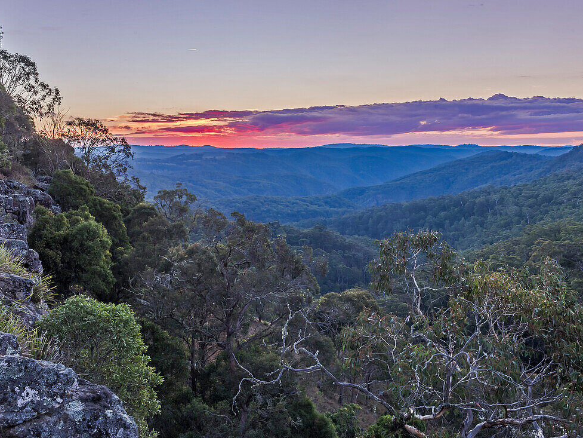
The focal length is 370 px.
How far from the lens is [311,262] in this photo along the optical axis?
18.1m

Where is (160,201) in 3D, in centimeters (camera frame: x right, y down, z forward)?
(-1209, -165, 3444)

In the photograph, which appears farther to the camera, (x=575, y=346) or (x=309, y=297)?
(x=309, y=297)

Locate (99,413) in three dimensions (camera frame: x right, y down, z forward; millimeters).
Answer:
(-2144, 2166, 4156)

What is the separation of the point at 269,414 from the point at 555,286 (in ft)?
33.7

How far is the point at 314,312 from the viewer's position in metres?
21.2

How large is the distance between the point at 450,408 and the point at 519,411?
45.5 inches

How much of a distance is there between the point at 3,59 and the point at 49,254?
2216 centimetres

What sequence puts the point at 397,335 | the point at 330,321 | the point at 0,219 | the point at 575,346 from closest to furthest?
the point at 575,346
the point at 397,335
the point at 0,219
the point at 330,321

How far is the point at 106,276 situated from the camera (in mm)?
16169

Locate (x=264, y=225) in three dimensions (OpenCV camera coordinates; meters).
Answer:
(-1.45, 0.35, 19.70)

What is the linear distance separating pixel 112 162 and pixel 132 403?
1247 inches

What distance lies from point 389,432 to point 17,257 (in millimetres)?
8155

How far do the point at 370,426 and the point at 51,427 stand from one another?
8.28 m

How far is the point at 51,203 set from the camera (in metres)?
19.0

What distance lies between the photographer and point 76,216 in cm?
1731

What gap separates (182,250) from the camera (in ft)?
56.1

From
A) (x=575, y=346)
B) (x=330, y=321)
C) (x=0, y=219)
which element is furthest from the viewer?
(x=330, y=321)

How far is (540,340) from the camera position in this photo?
717 centimetres

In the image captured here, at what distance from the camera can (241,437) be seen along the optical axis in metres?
11.9

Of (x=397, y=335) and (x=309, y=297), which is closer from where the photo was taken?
(x=397, y=335)

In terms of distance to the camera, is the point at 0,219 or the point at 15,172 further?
the point at 15,172

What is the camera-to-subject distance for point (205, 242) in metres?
22.6
